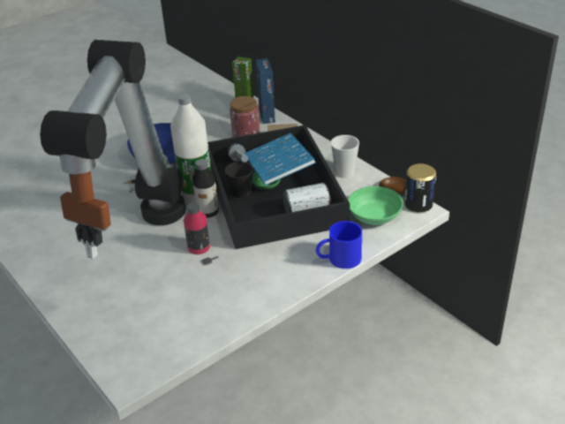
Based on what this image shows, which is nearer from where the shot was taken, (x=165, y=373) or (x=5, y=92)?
(x=165, y=373)

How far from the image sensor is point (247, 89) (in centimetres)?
231.0

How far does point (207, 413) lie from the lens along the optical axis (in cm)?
241.7

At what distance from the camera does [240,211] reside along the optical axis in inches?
79.58

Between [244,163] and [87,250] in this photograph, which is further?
[244,163]

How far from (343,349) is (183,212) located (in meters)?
0.89

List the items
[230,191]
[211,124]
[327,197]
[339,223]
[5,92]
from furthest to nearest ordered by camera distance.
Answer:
[5,92] > [211,124] > [230,191] > [327,197] > [339,223]

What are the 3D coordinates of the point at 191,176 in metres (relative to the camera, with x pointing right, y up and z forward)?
(-0.239, 0.093, 1.991)

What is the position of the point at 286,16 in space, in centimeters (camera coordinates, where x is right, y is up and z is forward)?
(1.4, 70.8, 275.6)

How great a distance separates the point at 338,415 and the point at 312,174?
0.79m

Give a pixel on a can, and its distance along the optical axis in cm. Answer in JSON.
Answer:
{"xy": [419, 188], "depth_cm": 193.6}

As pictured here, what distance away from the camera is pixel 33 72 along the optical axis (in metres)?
2.73

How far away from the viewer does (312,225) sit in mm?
1923

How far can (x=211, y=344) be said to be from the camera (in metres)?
1.65

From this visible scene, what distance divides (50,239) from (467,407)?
4.485ft

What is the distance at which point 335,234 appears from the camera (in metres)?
1.85

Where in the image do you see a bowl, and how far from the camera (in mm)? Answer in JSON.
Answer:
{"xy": [394, 184], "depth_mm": 2087}

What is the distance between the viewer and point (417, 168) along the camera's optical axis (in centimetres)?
195.8

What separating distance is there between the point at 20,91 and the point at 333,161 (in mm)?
1160
